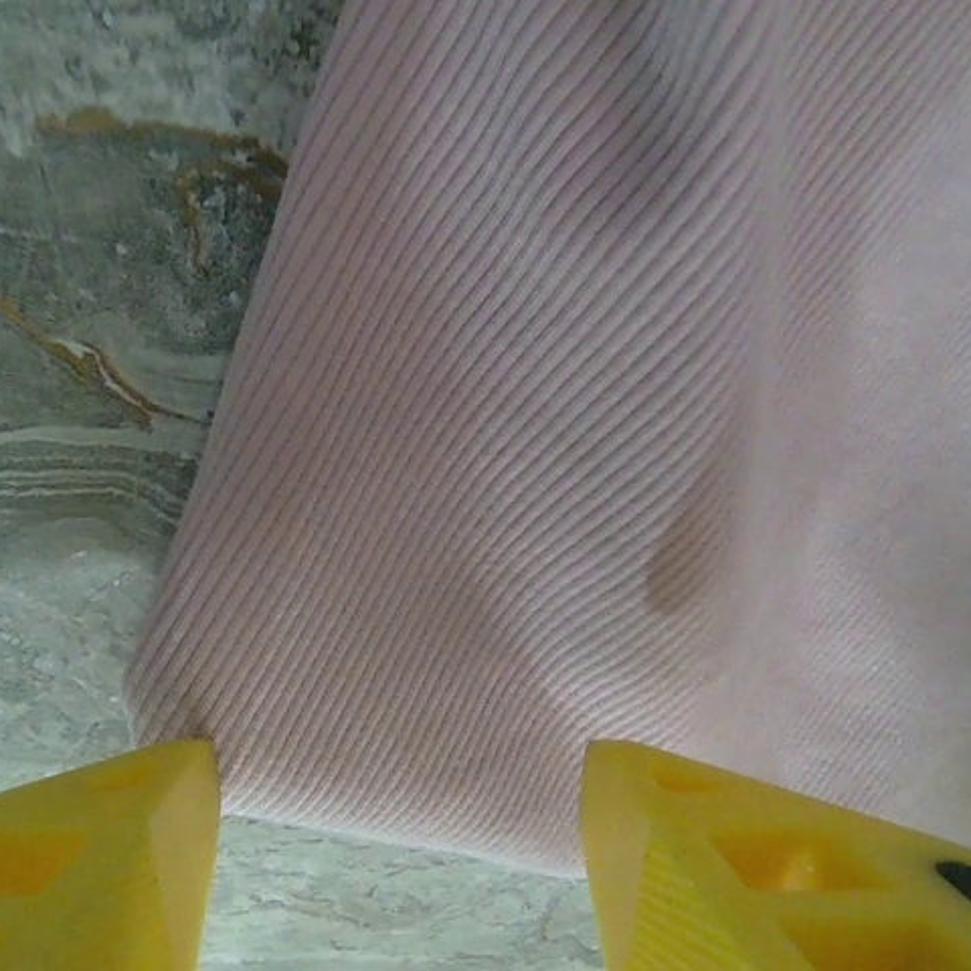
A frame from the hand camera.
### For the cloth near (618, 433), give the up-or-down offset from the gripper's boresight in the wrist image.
The up/down offset of the cloth near (618, 433) from the tool axis, in the gripper's own frame, is 3.7 cm up.

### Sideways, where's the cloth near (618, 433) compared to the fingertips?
The sideways correction needed to align the end effector with the cloth near (618, 433) is 2.6 cm right.

